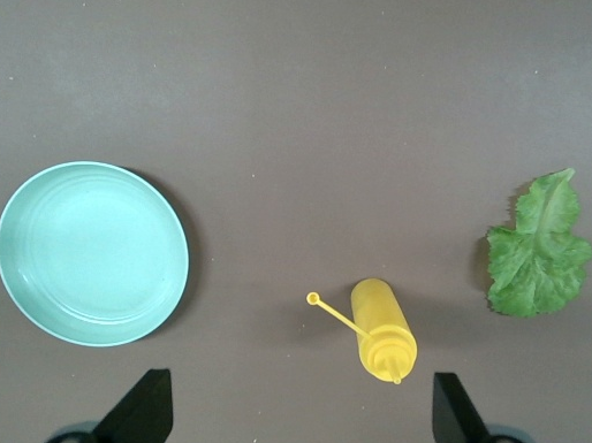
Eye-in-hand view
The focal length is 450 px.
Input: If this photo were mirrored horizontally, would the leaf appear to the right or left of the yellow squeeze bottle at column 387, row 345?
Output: left
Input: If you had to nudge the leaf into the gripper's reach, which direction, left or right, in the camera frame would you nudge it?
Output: left
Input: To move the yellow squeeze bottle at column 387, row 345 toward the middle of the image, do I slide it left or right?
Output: left
